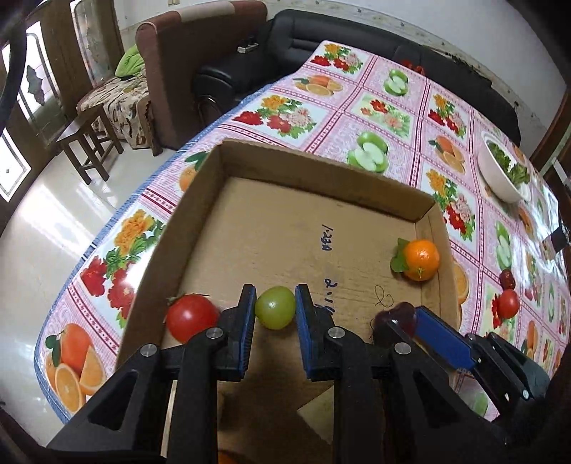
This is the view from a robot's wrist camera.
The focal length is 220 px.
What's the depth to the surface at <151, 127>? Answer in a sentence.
The surface at <151, 127> lies at roughly 1141 millimetres from the camera.
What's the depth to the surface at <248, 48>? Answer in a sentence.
The surface at <248, 48> lies at roughly 1006 millimetres from the camera.
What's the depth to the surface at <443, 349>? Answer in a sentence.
The surface at <443, 349> lies at roughly 88 millimetres from the camera.
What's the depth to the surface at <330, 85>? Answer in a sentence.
The surface at <330, 85> lies at roughly 304 millimetres from the camera.
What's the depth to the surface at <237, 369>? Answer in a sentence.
The surface at <237, 369> lies at roughly 64 millimetres from the camera.
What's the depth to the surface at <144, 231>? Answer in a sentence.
The surface at <144, 231> lies at roughly 164 millimetres from the camera.
